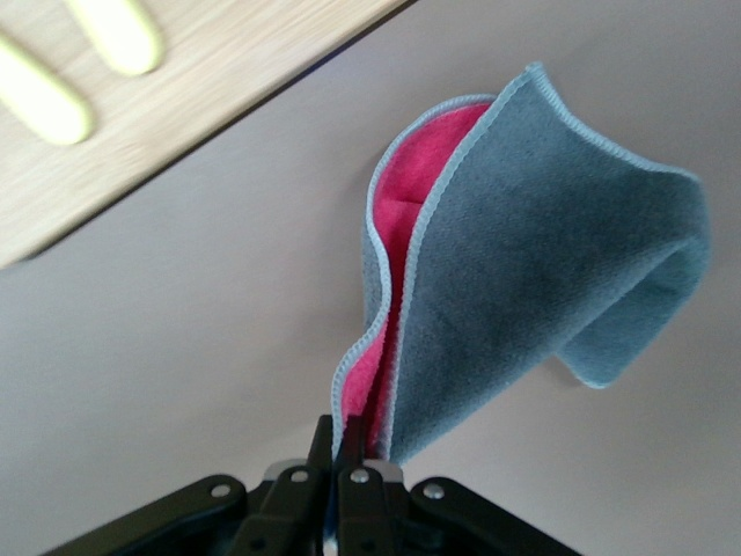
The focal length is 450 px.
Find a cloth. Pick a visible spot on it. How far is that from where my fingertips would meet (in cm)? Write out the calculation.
Where the fingertips would meet: at (343, 443), depth ~ 16.4 cm
Cloth: at (526, 240), depth ~ 20.5 cm
Ahead = object depth - fingertip depth = 20.5 - 16.4 = 4.1 cm
Right of the fingertips ~ 8.1 cm
Down from the fingertips ~ -7.8 cm
Straight-line distance = sqrt(ahead**2 + right**2 + down**2) = sqrt(4.1**2 + 8.1**2 + (-7.8)**2) = 12.0 cm
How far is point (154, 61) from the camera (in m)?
0.192
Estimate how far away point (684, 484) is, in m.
0.290
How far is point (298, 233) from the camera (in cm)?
23.3
